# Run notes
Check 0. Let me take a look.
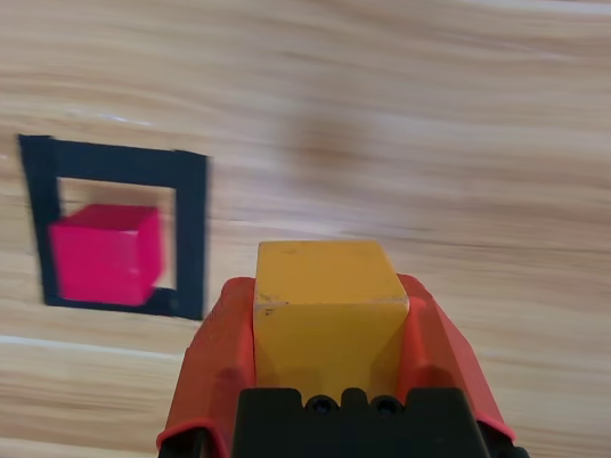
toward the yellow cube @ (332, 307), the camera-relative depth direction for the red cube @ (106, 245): closer
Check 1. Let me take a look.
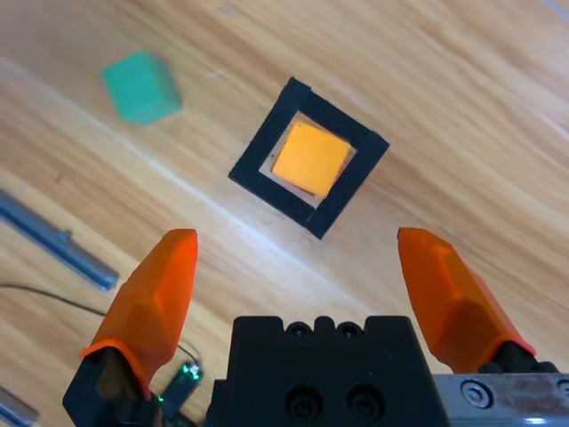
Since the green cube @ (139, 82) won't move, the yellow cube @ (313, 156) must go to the left in the image to meet it.
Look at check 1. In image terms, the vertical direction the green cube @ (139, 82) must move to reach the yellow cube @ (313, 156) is down.
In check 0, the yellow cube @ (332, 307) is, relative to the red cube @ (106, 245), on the right.
